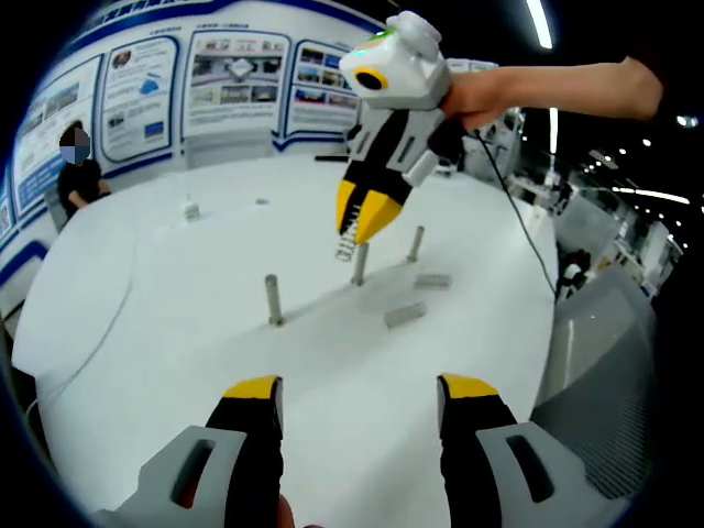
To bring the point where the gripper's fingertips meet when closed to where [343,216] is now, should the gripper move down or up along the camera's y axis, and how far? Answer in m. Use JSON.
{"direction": "up", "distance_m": 0.106}

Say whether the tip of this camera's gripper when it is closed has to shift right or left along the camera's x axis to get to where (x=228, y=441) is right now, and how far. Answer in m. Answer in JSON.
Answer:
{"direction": "left", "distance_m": 0.040}

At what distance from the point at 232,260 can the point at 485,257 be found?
1.505ft

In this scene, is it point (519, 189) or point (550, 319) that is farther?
point (519, 189)

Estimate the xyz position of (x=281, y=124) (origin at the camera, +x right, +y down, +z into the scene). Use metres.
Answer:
(-0.728, -1.398, 1.864)

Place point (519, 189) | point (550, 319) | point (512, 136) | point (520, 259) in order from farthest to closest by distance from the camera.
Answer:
point (519, 189) → point (512, 136) → point (520, 259) → point (550, 319)

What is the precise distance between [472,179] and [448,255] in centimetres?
135.7

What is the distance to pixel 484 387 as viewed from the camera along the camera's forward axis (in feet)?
0.277

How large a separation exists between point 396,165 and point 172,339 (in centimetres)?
27.1

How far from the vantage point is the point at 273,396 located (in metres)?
0.082

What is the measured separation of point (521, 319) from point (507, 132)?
3.422m

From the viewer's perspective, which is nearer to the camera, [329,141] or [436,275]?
[436,275]

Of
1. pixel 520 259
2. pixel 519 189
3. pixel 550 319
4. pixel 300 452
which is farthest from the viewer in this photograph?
pixel 519 189

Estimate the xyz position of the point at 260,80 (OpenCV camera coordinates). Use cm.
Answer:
(-85.5, -167.7, 143.9)

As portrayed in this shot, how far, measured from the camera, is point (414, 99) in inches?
5.54

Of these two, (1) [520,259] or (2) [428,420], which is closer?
(2) [428,420]

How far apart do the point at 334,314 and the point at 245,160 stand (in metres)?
0.979

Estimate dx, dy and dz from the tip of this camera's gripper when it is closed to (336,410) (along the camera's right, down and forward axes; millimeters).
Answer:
(-20, 56, 48)

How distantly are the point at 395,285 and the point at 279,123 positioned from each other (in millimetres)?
2239

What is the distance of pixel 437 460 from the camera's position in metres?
0.130

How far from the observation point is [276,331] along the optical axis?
219 mm

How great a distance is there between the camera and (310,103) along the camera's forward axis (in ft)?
6.284

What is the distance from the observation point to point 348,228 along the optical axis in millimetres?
209

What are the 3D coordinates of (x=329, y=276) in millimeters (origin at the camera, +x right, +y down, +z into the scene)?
(-35, 10, 305)

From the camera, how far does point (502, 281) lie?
0.365 metres

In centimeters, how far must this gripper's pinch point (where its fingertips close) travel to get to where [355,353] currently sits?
10.2

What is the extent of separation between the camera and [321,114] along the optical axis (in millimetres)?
2074
